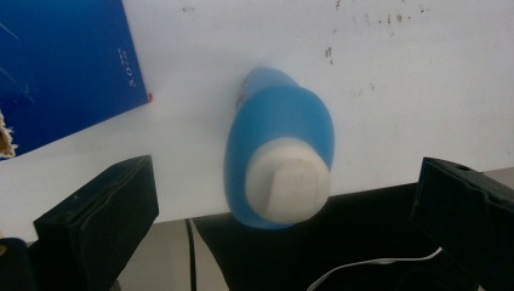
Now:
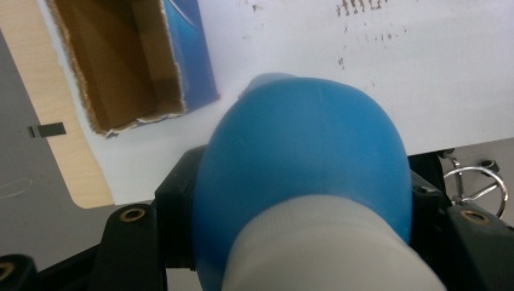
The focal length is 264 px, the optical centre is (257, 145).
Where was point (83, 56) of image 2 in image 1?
out of view
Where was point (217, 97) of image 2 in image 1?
[148, 99]
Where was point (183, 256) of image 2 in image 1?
on the gripper
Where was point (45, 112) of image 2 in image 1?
out of view
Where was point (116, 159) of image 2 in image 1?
[4, 181]
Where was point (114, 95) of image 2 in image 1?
out of view
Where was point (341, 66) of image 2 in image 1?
[328, 58]
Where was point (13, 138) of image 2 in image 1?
out of view
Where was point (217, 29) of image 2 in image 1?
out of view
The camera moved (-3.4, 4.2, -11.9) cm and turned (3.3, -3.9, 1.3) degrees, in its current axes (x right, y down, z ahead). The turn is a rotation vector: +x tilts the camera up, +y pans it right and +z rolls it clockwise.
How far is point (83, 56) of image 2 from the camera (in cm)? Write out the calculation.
In image 1: out of view, so can't triangulate
Estimated depth: about 24.9 cm
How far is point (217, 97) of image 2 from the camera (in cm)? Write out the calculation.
In image 1: (148, 99)
Lens distortion: small
Without the rotation = (148, 99) rotated by (-3.3, 3.9, -1.3) degrees = (168, 118)
Parallax in x = 168 - 217 = -49 px
Pixels from centre = 168 - 257 = -89 px
Depth = (focal length * move right - pixels from centre * move ahead) / parallax = (264 * (-3.4) - (-89) * (-11.9)) / (-49) = (-897.6 - 1059.1) / (-49) = -1956.7 / (-49) = 39.9 cm
